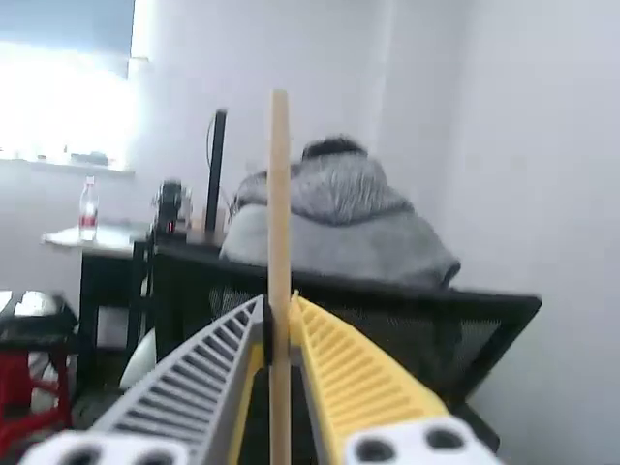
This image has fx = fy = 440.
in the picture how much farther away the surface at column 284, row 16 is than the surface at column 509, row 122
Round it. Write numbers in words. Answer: Three feet
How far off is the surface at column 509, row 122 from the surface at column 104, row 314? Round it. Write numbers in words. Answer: Six feet
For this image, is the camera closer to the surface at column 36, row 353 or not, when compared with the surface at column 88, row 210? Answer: Yes
